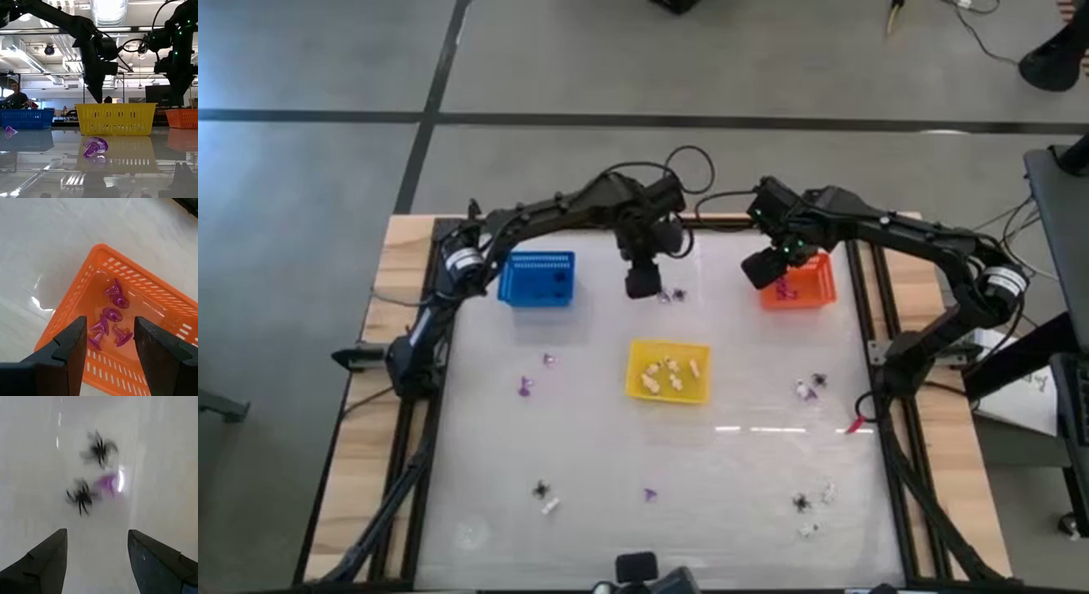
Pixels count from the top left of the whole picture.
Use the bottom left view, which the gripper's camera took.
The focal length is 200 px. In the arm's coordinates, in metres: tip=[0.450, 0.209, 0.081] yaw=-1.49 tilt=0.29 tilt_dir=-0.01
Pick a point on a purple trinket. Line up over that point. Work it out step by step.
Purple trinket: pixel (109, 484)
Going straight down, the gripper lands at: (89, 518)
Gap right in the image ≈ 0.018 m
Gap up in the image ≈ 0.033 m
Image right, in the arm's axes = (cos(yaw), sin(yaw)) = (cos(-1.49), sin(-1.49)) = (0.081, -0.997)
Image up, in the arm's axes = (-sin(yaw), cos(yaw)) = (0.997, 0.081)
Move = gap right × image right + gap up × image up = 0.018 × (0.081, -0.997) + 0.033 × (0.997, 0.081) = (0.034, -0.015) m
Target = tip + move = (0.450, 0.209) + (0.034, -0.015) = (0.484, 0.194) m
Length of the move = √(0.034² + (-0.015)²) = 0.037 m
Lined up to begin with (within 0.02 m)? 0.037 ≥ 0.02, so no
